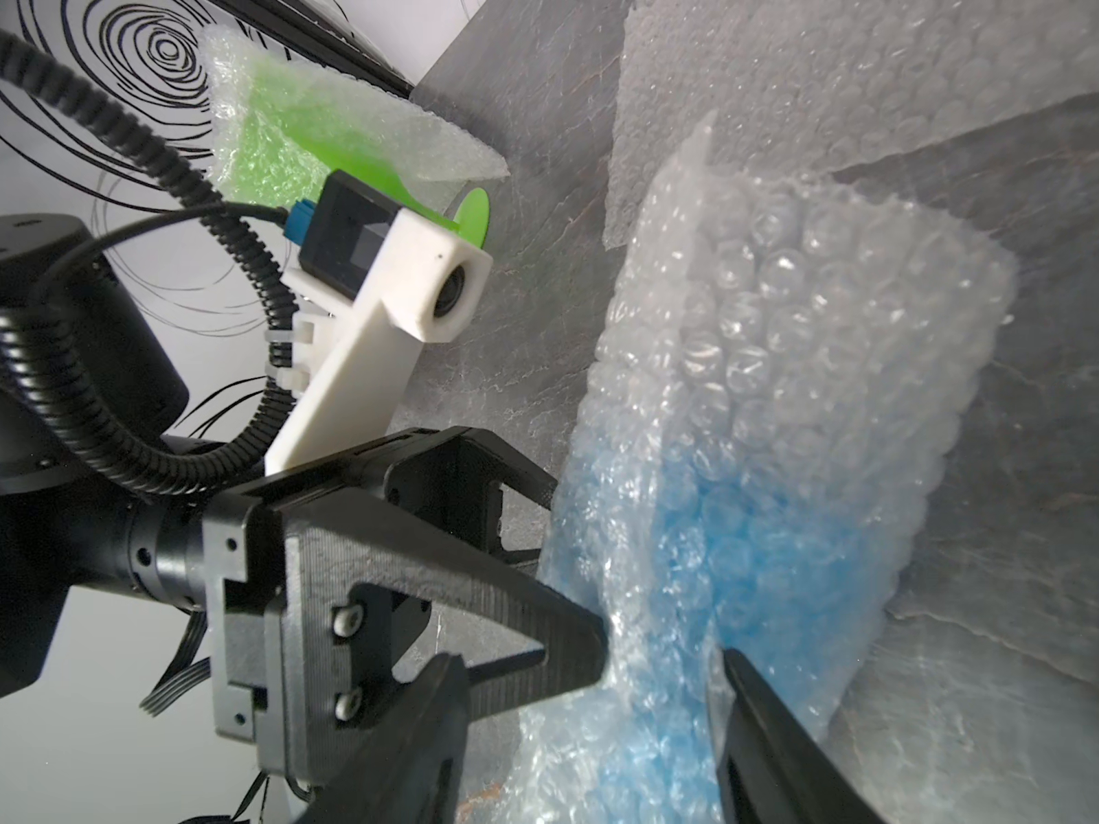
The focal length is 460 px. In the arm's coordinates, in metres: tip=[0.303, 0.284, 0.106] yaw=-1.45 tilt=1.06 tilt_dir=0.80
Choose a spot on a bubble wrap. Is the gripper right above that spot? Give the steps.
Bubble wrap: pixel (834, 84)
Where the gripper would land: (642, 662)
Gap right in the picture ≈ 0.039 m
Gap up in the picture ≈ 0.183 m
Picture right, in the arm's axes = (cos(yaw), sin(yaw)) = (cos(-1.45), sin(-1.45)) = (0.121, -0.993)
Picture up, in the arm's axes = (-sin(yaw), cos(yaw)) = (0.993, 0.121)
Move = gap right · picture right + gap up · picture up = 0.039 · (0.121, -0.993) + 0.183 · (0.993, 0.121) = (0.186, -0.017) m
New position = tip + move = (0.303, 0.284) + (0.186, -0.017) = (0.489, 0.267) m
Length of the move = √(0.186² + (-0.017)²) = 0.187 m
Lined up (within 0.02 m)? 0.187 ≥ 0.02, so no
